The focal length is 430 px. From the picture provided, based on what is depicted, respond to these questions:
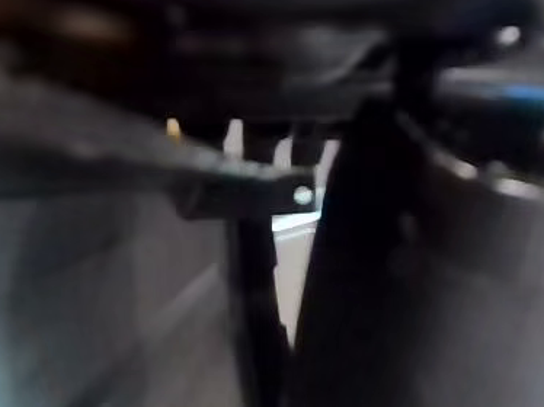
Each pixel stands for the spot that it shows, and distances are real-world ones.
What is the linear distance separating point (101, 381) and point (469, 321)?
6.0 centimetres

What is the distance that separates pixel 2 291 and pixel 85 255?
0.014 meters

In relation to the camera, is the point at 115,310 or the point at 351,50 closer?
the point at 351,50

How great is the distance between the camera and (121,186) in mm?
69

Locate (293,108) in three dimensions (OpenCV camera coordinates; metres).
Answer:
(0.003, -0.013, 0.062)

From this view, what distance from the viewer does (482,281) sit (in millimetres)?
49

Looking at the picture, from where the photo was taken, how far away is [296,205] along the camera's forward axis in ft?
0.311

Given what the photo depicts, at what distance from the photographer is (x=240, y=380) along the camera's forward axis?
106mm

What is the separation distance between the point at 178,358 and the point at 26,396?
1.24 inches

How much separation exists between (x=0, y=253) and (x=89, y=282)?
0.053 feet

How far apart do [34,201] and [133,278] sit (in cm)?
2.6

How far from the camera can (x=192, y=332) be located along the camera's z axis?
9.3 cm

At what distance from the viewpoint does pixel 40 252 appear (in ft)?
0.210

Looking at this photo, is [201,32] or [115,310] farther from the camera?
[115,310]

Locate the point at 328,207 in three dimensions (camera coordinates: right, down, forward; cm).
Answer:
(0.8, 0.1, 6.3)

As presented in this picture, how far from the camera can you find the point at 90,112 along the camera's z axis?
0.059 metres

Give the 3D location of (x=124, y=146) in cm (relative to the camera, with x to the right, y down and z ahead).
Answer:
(-2.2, -0.8, 6.3)

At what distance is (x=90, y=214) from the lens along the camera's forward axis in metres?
0.069

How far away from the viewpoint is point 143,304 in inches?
3.24

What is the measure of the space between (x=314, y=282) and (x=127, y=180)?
3.4 centimetres
